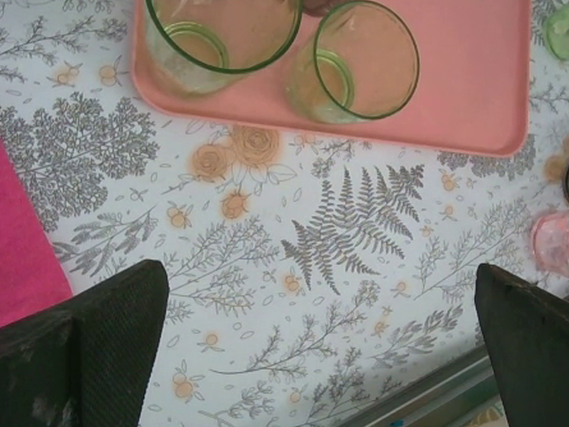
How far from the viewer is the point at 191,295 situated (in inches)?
15.59

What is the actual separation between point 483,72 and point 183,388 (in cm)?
40.3

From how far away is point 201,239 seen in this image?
0.399m

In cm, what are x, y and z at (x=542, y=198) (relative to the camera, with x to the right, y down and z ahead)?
(27.6, -1.6, 51.7)

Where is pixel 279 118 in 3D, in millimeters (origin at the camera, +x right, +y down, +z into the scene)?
(-4, -79, 417)

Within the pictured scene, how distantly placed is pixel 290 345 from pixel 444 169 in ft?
0.722

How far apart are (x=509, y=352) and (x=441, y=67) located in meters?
0.405

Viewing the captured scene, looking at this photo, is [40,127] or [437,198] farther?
[437,198]

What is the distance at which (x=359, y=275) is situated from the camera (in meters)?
0.445

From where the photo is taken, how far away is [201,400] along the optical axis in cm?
39.8

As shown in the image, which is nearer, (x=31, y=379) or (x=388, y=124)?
(x=31, y=379)

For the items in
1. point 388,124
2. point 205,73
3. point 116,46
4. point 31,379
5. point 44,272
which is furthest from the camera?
point 388,124

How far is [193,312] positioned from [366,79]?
0.246 metres

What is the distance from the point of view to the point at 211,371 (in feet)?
1.315

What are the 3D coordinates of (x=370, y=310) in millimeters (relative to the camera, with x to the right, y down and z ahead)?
(77, 87, 448)

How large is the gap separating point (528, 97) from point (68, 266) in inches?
17.85

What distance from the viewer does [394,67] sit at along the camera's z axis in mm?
394

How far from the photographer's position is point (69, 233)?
1.207ft

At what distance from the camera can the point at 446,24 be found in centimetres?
47.3

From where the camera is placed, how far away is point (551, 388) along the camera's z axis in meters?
0.097

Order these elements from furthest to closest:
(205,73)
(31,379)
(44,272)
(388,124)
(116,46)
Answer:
(388,124) → (116,46) → (44,272) → (205,73) → (31,379)

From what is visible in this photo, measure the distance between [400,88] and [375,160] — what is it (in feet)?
0.285
